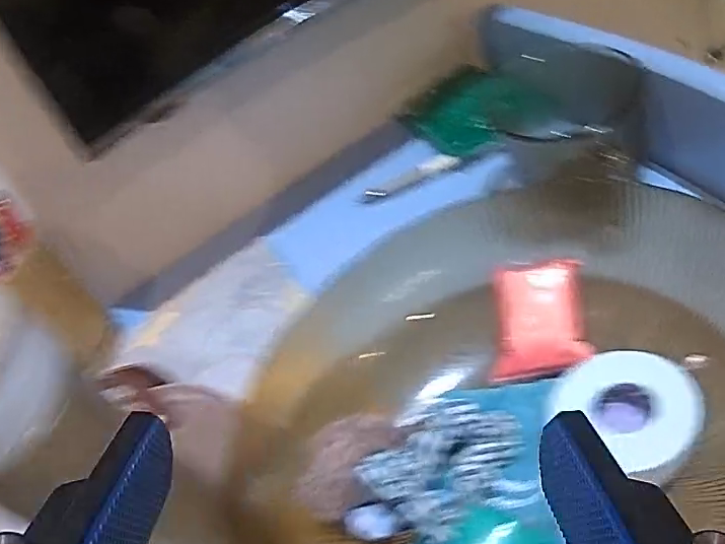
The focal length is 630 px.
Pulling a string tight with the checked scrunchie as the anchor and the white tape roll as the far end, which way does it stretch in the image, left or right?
right
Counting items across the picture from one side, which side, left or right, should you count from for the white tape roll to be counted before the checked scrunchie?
right
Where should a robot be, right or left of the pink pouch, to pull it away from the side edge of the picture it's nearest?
left
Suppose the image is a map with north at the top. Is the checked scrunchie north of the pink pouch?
no
